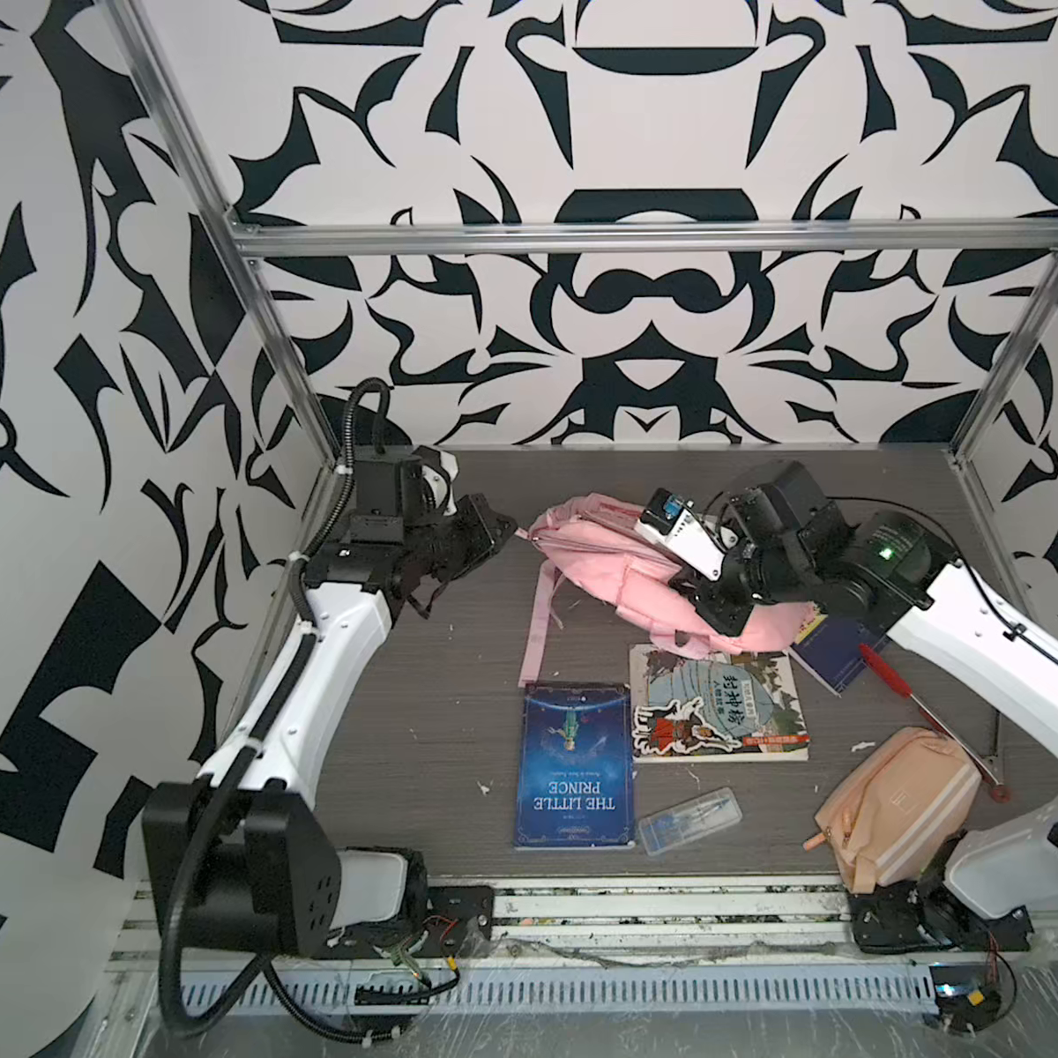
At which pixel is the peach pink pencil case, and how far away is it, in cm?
(888, 800), 82.9 cm
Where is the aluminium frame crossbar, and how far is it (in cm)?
(244, 239), 94.7 cm
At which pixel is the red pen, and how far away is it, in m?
(1000, 792), 0.840 m
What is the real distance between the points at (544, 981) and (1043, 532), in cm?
91.9
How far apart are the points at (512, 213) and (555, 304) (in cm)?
15.9
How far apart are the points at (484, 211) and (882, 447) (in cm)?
83.1
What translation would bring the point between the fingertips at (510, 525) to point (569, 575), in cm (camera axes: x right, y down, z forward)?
7.9, 5.3, -8.6
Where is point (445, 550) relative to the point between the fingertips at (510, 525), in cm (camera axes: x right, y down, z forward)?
-4.7, 2.4, -12.9
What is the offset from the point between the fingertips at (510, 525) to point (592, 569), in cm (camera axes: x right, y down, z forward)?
10.4, 4.7, -9.8
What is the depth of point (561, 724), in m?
0.896
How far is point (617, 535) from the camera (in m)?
0.724
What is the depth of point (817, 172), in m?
0.912
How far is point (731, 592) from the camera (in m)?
0.613
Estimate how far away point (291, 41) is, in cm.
77.7
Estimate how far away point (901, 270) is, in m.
1.028
